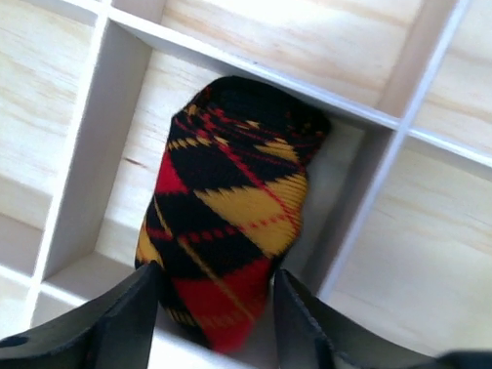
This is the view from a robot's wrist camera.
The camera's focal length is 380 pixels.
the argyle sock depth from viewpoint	0.133 meters
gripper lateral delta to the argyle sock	right by 0.002 meters
